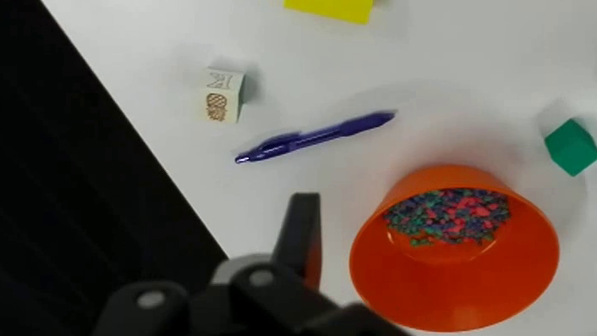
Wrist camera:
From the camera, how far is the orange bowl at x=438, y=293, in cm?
The depth is 58.2 cm.

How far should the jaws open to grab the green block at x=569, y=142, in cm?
I'd put it at 3.6 cm.

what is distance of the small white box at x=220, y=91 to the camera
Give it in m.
Close to 0.459 m.

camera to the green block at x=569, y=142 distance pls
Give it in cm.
About 49.6 cm.

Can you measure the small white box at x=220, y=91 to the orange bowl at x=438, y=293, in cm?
Best guess: 28.0 cm.

